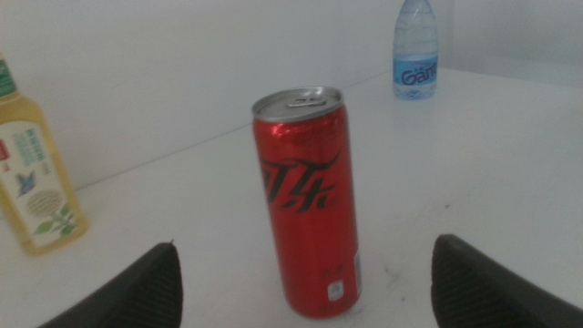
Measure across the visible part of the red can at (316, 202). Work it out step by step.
True size ≈ 5.3 cm
Edge pixels: (268, 208), (354, 198)
Apparent size = √((354 - 268)² + (208 - 198)²) = 87 px
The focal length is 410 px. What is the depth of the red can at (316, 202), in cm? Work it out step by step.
Depth = focal length × true size / apparent size = 410 × 5.3 / 87 = 25.0 cm
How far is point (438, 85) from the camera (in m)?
0.667
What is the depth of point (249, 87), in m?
0.611
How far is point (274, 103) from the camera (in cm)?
23.9
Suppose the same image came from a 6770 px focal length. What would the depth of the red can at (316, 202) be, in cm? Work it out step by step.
Depth = focal length × true size / apparent size = 6770 × 5.3 / 87 = 412.4 cm
